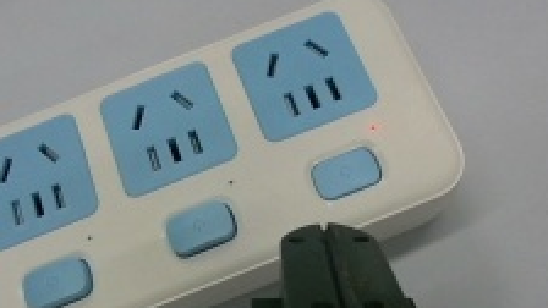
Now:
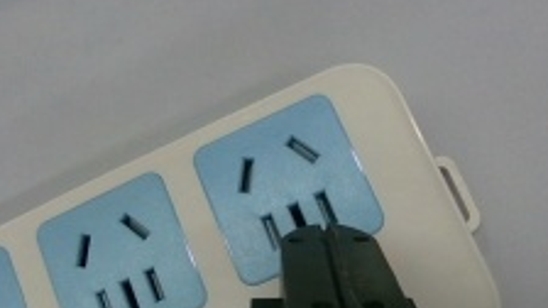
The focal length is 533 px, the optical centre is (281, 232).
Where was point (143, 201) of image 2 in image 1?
[189, 82]
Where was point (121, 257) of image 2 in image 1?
[169, 122]
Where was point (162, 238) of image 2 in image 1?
[203, 108]
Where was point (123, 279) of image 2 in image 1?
[170, 138]
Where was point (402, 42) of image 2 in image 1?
[389, 4]
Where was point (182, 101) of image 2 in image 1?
[213, 40]
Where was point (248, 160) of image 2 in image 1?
[274, 55]
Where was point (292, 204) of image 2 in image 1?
[307, 86]
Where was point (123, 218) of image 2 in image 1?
[172, 94]
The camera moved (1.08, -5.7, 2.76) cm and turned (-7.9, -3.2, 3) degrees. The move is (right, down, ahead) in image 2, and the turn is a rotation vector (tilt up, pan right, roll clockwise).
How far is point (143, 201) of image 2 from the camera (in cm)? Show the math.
Match in image 1: (189, 82)
Lens distortion: small
Without the rotation = (189, 82) rotated by (7.9, 3.2, -3) degrees = (206, 5)
Shift in y = 5 − 201 = -196 px
Pixels from centre = 5 − 232 = -227 px
Depth = (focal length × move down − pixels from centre × move ahead) / shift = (533 × (-5.7) − (-227) × 2.76) / (-196) = (-3038.1 − (-626.52)) / (-196) = -2411.58 / (-196) = 12.3 cm
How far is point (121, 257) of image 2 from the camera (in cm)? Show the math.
Match in image 1: (169, 122)
Lens distortion: small
Without the rotation = (169, 122) rotated by (7.9, 3.2, -3) degrees = (188, 50)
Shift in y = 50 − 257 = -207 px
Pixels from centre = 50 − 232 = -182 px
Depth = (focal length × move down − pixels from centre × move ahead) / shift = (533 × (-5.7) − (-182) × 2.76) / (-207) = (-3038.1 − (-502.32)) / (-207) = -2535.78 / (-207) = 12.3 cm
